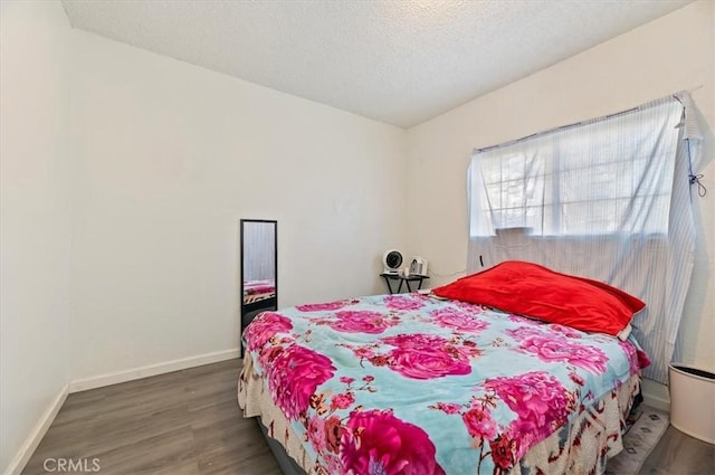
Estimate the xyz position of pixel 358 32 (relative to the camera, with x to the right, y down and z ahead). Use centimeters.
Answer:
(0, -154, 232)

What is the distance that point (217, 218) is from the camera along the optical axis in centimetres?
290

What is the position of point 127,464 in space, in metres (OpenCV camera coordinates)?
(-1.14, 1.12, 1.52)

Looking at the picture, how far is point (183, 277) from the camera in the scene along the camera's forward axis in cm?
273

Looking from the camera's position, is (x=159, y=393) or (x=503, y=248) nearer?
(x=159, y=393)

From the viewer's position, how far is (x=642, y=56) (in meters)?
2.22

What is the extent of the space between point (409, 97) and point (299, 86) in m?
1.18

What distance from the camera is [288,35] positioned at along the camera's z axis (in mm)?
2365

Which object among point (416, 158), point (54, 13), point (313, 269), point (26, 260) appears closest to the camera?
point (26, 260)

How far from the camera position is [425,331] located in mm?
1763

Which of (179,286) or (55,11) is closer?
(55,11)

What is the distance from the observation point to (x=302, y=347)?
57.5 inches

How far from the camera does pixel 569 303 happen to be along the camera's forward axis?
2.03 metres

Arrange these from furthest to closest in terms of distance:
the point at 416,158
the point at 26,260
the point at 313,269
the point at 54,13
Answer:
1. the point at 416,158
2. the point at 313,269
3. the point at 54,13
4. the point at 26,260

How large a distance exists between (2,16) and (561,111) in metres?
3.57

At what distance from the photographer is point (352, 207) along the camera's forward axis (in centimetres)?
382

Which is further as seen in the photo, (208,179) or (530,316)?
(208,179)

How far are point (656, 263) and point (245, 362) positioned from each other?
2807mm

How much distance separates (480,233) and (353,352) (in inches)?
91.9

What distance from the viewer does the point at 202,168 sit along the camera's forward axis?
2.83m

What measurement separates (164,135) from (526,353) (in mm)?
3083

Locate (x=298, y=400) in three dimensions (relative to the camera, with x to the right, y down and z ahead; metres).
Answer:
(-0.21, 0.60, 1.12)

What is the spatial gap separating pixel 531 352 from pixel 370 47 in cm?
243
